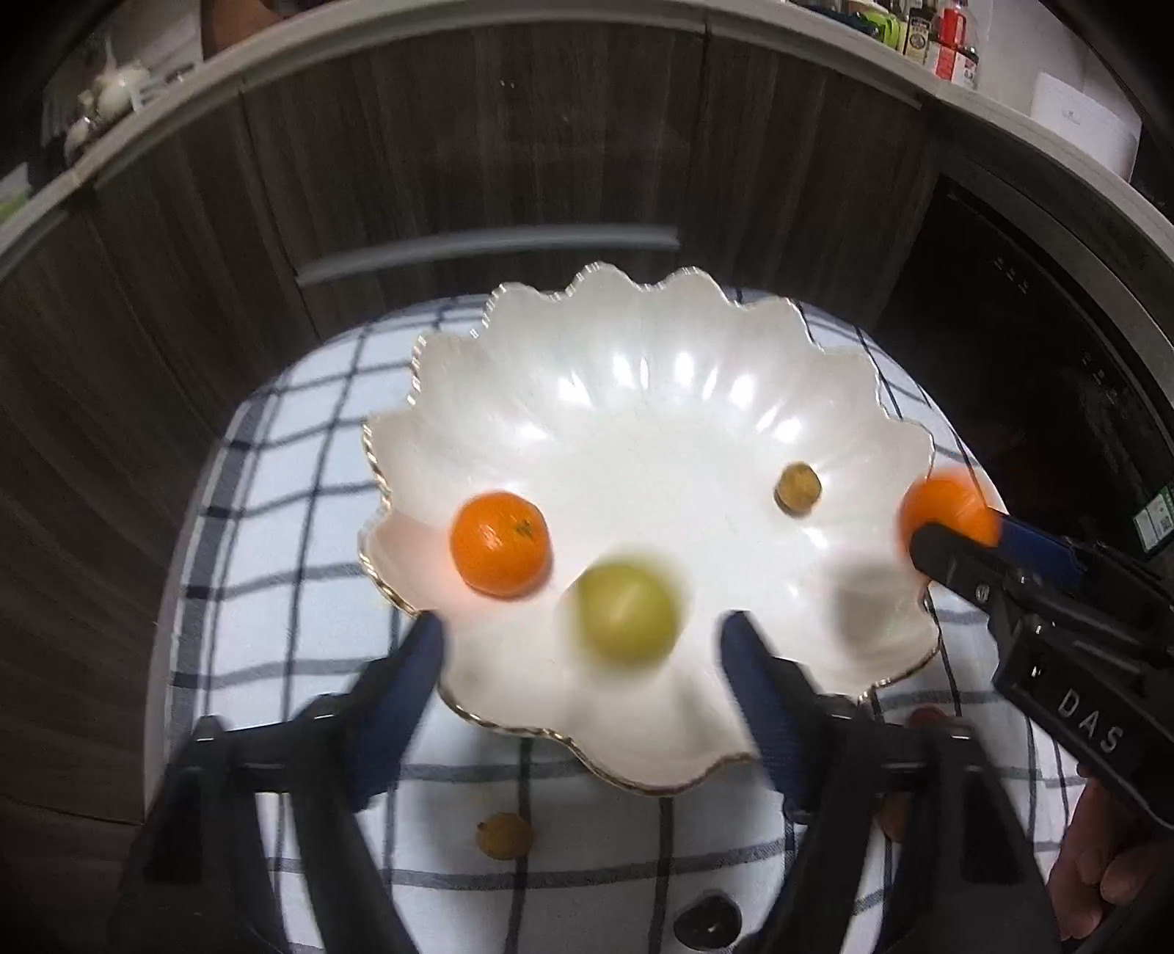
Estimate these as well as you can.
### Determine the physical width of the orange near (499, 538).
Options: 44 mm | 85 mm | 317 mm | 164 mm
44 mm

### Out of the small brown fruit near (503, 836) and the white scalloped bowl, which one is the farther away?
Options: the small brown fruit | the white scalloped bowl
the white scalloped bowl

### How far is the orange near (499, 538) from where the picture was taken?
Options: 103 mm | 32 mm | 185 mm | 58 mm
185 mm

